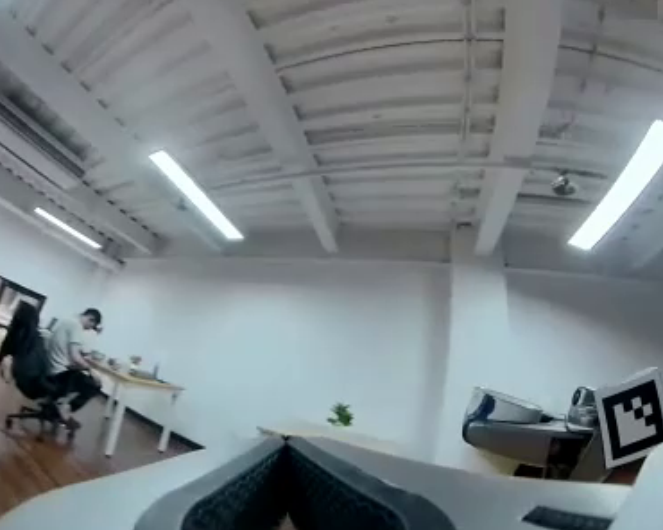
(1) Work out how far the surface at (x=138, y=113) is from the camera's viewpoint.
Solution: Its depth is about 6.4ft.
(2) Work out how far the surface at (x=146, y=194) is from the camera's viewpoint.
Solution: Its depth is about 10.2ft.
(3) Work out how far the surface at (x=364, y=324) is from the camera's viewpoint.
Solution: Its depth is about 9.2ft.
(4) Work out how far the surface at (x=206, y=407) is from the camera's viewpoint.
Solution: Its depth is about 9.0ft.
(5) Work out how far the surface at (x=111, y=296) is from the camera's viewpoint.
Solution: Its depth is about 13.1ft.
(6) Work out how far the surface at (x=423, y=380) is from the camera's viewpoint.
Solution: Its depth is about 8.0ft.
